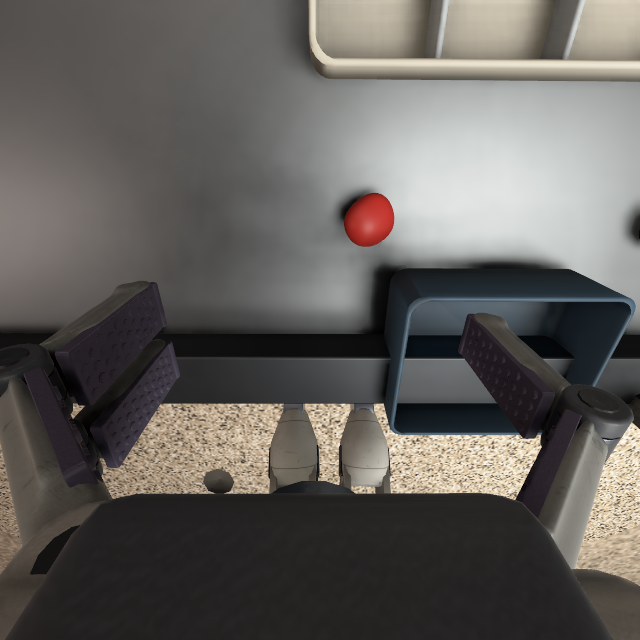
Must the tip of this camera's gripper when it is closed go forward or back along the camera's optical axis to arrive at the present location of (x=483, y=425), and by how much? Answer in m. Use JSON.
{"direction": "forward", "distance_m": 0.081}

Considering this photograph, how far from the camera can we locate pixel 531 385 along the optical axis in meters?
0.09

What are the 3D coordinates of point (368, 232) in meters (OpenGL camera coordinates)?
(0.026, 0.048, -0.175)

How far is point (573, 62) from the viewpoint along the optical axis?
0.13m

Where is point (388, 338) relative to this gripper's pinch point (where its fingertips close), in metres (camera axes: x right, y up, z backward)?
(0.046, -0.007, -0.076)

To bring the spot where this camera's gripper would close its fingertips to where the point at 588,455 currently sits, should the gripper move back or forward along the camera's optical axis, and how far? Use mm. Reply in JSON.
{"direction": "back", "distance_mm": 60}

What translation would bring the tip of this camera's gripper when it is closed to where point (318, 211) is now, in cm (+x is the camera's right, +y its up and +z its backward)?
(0.1, 6.9, -5.5)

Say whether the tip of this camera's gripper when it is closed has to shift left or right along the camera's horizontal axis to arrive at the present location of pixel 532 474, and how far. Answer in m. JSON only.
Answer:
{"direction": "right", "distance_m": 0.046}

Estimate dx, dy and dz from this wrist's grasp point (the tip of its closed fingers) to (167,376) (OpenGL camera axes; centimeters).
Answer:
(-6.0, -1.8, 0.3)

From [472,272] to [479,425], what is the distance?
0.336 feet

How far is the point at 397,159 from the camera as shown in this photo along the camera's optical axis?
175 millimetres

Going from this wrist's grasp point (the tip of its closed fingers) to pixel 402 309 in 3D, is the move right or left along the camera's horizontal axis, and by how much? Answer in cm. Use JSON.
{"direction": "right", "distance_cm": 4.6}

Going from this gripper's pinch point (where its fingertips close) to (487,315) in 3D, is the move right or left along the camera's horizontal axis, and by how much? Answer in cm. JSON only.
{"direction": "right", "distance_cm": 6.6}

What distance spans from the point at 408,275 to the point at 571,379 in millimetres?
128

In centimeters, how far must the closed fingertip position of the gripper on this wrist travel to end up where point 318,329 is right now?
9.4

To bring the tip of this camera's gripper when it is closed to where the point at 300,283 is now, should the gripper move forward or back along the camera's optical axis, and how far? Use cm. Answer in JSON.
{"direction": "forward", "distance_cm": 7.7}

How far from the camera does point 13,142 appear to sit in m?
0.17

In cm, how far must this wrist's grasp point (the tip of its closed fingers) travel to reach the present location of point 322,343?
8.3

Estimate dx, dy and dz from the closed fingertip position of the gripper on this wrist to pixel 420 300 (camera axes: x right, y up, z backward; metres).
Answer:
(0.053, 0.015, -0.030)

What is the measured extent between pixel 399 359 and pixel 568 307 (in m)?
0.12
